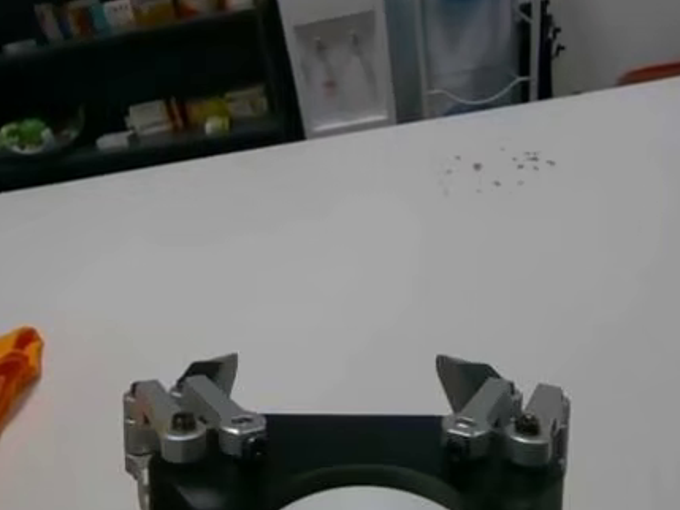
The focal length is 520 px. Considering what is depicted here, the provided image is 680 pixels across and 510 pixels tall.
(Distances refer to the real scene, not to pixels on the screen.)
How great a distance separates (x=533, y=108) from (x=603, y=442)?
0.470m

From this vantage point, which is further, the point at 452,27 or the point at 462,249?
the point at 452,27

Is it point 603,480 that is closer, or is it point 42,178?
point 603,480

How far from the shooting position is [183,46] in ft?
6.141

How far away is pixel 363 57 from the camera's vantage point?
155.7 centimetres

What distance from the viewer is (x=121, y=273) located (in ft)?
1.593

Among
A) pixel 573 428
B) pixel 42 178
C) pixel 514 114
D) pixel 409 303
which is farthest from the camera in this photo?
pixel 42 178

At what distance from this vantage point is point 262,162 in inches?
25.41

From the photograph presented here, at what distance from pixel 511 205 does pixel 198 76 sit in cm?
173.7

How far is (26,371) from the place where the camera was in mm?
380

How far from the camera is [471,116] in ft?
2.130

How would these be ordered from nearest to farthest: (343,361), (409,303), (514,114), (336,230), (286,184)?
(343,361) < (409,303) < (336,230) < (286,184) < (514,114)

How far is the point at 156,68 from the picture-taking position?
1.917 meters

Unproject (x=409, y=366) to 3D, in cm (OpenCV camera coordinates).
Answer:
(4.4, 7.1, 33.4)

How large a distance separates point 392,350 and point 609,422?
129 millimetres

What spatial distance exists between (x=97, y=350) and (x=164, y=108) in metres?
1.679

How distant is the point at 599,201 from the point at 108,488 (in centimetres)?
42.7

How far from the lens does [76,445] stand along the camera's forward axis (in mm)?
323

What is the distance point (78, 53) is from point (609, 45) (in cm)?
194.7

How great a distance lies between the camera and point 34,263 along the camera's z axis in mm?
530

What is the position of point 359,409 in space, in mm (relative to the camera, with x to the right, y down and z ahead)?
(11, 92, 313)

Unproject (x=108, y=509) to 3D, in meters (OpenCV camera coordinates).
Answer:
(-0.128, 0.141, 0.282)

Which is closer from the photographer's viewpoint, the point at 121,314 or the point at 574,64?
the point at 121,314
